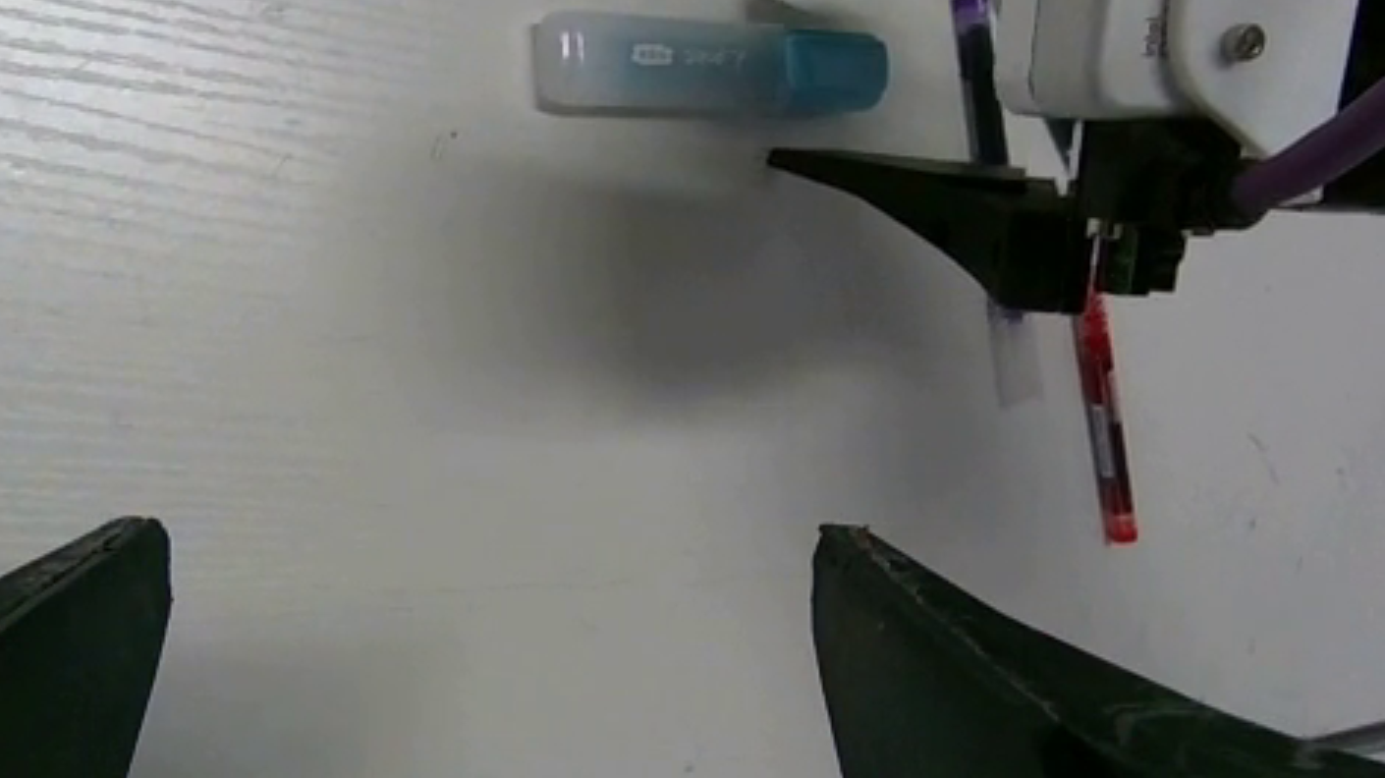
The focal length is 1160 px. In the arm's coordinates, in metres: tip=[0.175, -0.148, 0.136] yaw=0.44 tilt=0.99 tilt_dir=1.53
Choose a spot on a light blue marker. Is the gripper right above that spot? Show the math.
Light blue marker: at (596, 60)
Spot straight below the gripper: (173, 469)
Gap right in the picture ≈ 0.106 m
Gap up in the picture ≈ 0.101 m
Picture right, in the arm's axes = (cos(yaw), sin(yaw)) = (cos(0.44), sin(0.44)) = (0.905, 0.426)
Picture up, in the arm's axes = (-sin(yaw), cos(yaw)) = (-0.426, 0.905)
Move = gap right × picture right + gap up × picture up = 0.106 × (0.905, 0.426) + 0.101 × (-0.426, 0.905) = (0.053, 0.137) m
Target = tip + move = (0.175, -0.148) + (0.053, 0.137) = (0.228, -0.011) m
Distance to move = √(0.053² + 0.137²) = 0.147 m
Lined up (within 0.02 m)? 0.147 ≥ 0.02, so no
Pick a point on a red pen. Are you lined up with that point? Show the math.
Red pen: at (1127, 531)
Spot straight below the gripper: (173, 469)
Gap right in the picture ≈ 0.366 m
Gap up in the picture ≈ -0.042 m
Picture right, in the arm's axes = (cos(yaw), sin(yaw)) = (cos(0.44), sin(0.44)) = (0.905, 0.426)
Picture up, in the arm's axes = (-sin(yaw), cos(yaw)) = (-0.426, 0.905)
Move = gap right × picture right + gap up × picture up = 0.366 × (0.905, 0.426) + (-0.042) × (-0.426, 0.905) = (0.349, 0.118) m
Target = tip + move = (0.175, -0.148) + (0.349, 0.118) = (0.524, -0.030) m
Distance to move = √(0.349² + 0.118²) = 0.368 m
Lined up (within 0.02 m)? 0.368 ≥ 0.02, so no
